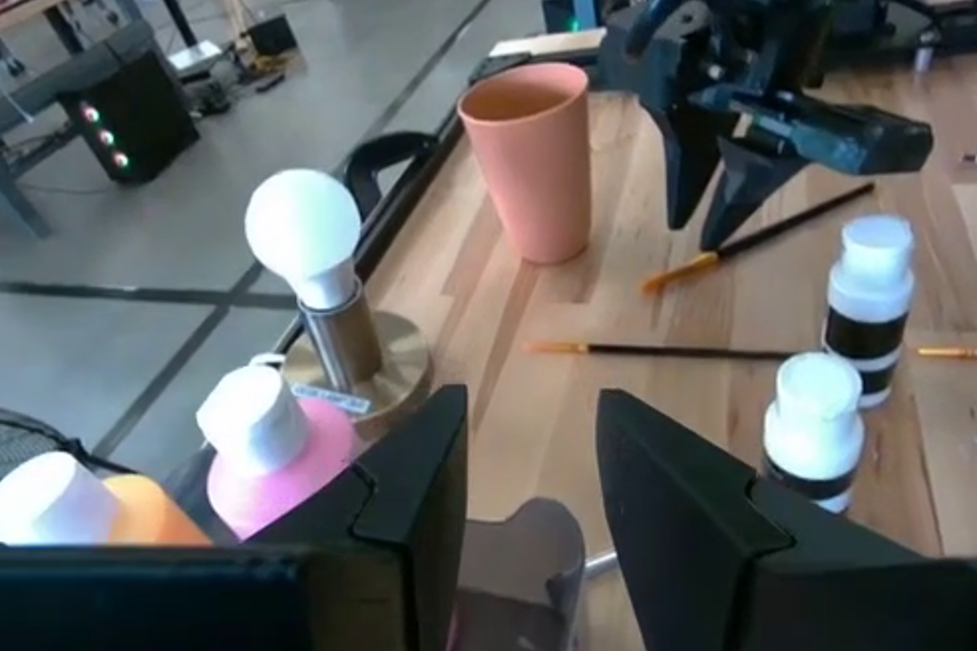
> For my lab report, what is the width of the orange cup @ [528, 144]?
Around 73 millimeters across.
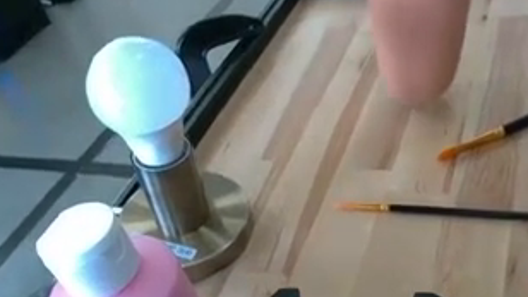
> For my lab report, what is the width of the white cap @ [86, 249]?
Around 28 millimeters across.
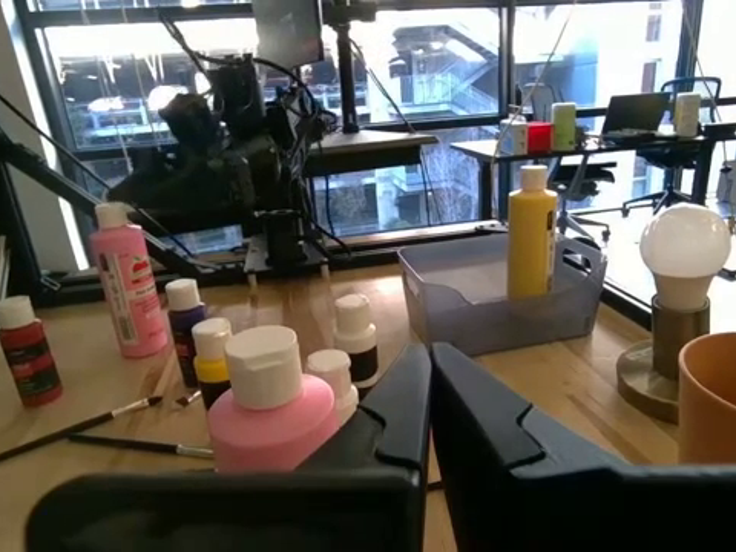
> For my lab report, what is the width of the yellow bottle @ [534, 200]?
Around 45 millimeters across.
